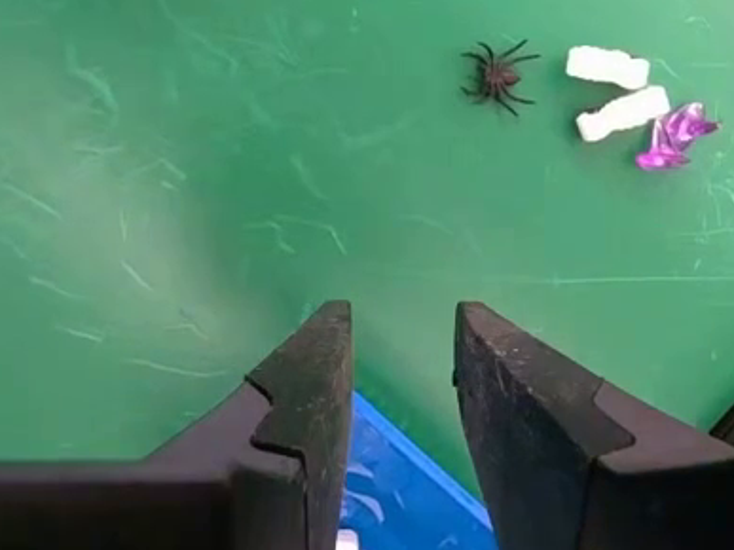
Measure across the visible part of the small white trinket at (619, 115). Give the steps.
Physical size ≈ 3.8 cm
Endpoints: (579, 130), (666, 98)
Apparent size = √((666 − 579)² + (130 − 98)²) = 93 px
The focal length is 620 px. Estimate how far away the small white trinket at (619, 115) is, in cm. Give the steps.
Depth = focal length × physical size ÷ apparent size = 620 × 3.8 ÷ 93 = 25.3 cm
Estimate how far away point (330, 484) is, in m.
0.08
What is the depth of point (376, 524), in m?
0.26
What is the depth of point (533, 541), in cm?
7.4
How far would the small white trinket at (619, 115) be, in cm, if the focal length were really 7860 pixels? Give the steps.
Depth = focal length × physical size ÷ apparent size = 7860 × 3.8 ÷ 93 = 321.2 cm
